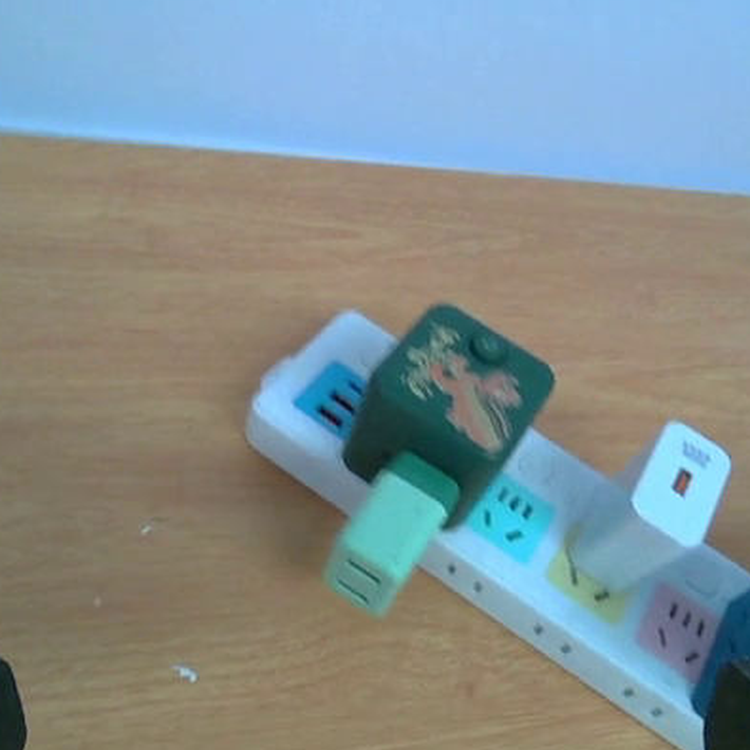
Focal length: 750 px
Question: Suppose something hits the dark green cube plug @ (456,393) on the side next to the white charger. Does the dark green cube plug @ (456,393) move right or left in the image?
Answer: Left

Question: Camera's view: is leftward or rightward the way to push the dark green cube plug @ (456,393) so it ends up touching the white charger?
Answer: Rightward

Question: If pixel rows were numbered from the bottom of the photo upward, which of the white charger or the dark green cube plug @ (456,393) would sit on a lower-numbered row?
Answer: The white charger

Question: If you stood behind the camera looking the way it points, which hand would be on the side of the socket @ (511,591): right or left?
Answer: Right

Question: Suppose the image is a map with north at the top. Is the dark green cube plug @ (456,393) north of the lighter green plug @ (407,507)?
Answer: Yes

